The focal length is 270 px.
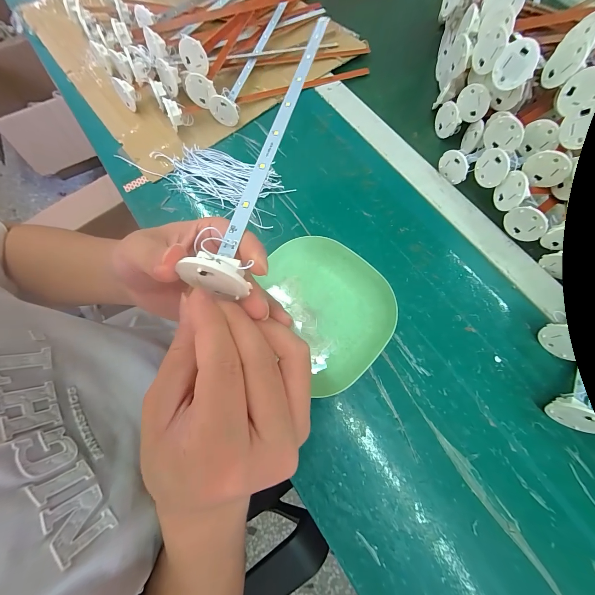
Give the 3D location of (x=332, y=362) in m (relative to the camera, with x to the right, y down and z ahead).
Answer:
(0.035, 0.064, 0.267)

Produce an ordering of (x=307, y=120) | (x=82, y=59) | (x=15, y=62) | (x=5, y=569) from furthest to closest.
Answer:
1. (x=15, y=62)
2. (x=82, y=59)
3. (x=307, y=120)
4. (x=5, y=569)

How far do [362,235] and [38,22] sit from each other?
64.1 centimetres

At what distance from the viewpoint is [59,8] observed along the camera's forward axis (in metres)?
0.452

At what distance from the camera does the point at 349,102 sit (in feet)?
1.234

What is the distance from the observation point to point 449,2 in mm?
332

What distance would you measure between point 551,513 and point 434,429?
0.362 ft

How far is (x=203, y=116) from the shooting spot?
364mm

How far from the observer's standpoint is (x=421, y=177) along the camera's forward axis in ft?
1.088

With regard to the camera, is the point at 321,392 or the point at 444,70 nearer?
the point at 321,392

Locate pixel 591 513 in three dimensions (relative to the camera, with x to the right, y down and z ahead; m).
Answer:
(0.249, 0.183, 0.228)

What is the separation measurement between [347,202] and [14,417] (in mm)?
343

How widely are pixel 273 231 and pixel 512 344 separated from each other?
28.0cm

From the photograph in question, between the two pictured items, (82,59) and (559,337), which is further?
(82,59)

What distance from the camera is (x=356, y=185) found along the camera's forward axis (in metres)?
0.332

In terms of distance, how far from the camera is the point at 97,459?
19.9 centimetres

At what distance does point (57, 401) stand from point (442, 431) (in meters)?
0.318

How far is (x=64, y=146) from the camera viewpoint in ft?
3.736

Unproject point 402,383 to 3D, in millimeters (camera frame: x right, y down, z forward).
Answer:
(102, 84, 263)

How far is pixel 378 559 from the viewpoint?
0.735 ft

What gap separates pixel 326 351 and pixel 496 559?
0.710 feet

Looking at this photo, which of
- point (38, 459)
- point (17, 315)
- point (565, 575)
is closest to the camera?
point (38, 459)

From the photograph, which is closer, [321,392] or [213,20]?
[321,392]
